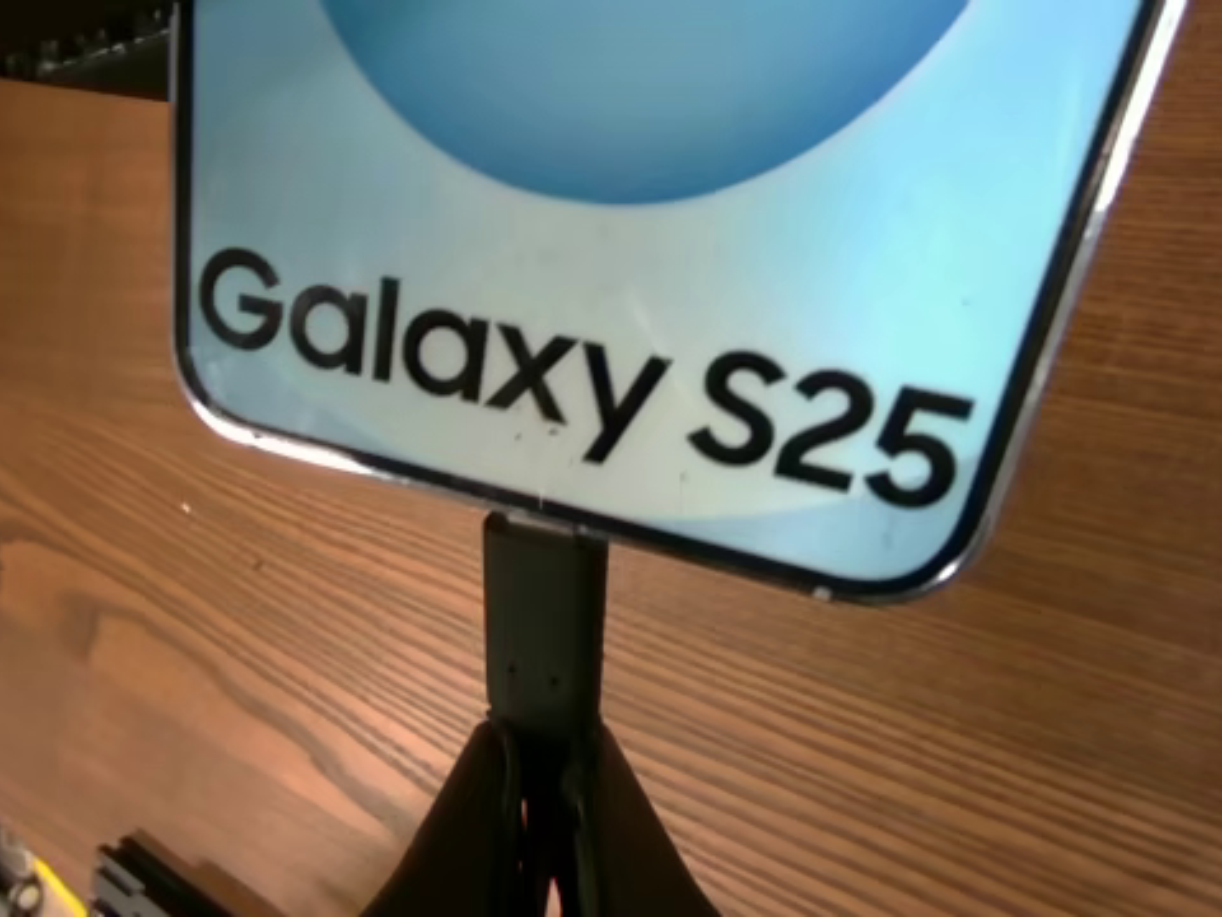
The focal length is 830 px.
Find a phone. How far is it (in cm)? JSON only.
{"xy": [635, 255], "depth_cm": 6.0}
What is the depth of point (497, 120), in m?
0.061
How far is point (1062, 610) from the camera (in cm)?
24.9
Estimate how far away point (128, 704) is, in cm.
48.8
